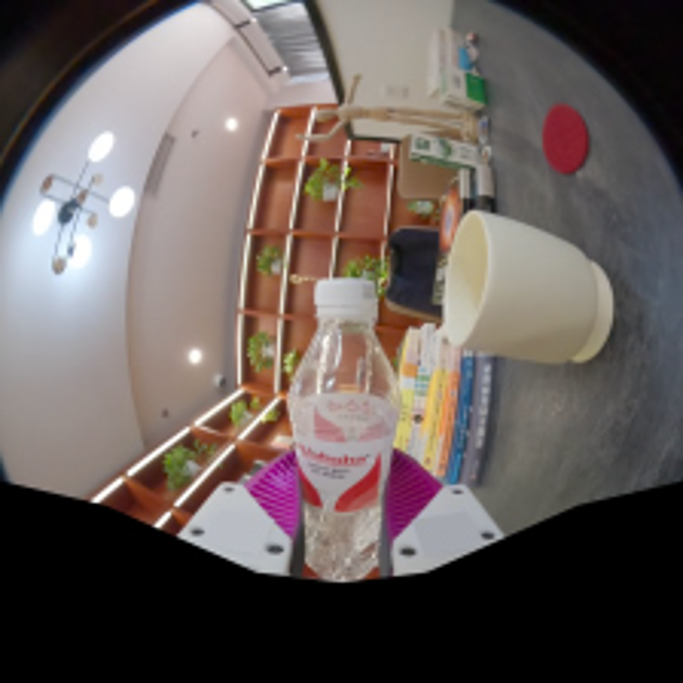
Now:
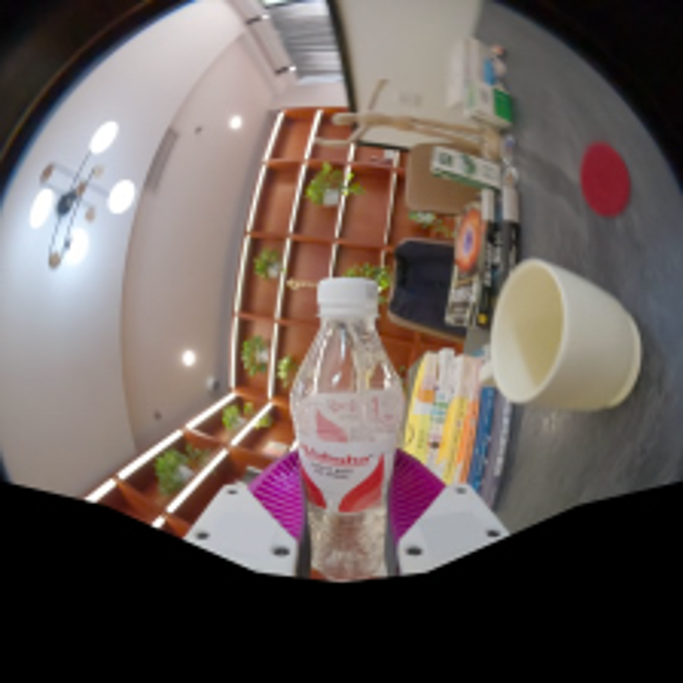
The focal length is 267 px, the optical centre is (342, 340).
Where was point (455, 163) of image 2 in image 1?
[432, 147]
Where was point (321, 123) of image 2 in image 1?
[315, 120]
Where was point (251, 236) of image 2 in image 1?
[252, 234]
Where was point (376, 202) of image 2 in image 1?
[375, 195]
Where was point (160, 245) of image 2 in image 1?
[162, 246]
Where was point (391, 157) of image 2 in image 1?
[388, 149]
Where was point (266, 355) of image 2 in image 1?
[272, 350]
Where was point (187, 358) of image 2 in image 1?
[193, 356]
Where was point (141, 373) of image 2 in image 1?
[148, 372]
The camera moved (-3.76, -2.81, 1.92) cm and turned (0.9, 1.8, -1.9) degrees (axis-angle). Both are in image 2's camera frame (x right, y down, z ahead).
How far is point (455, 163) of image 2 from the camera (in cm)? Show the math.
Match in image 1: (432, 147)
Lens distortion: too large to triangulate
Depth by eye ≈ 36.0 cm
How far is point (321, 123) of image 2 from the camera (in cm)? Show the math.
Match in image 1: (315, 120)
Lens distortion: too large to triangulate
Depth by eye ≈ 218.3 cm
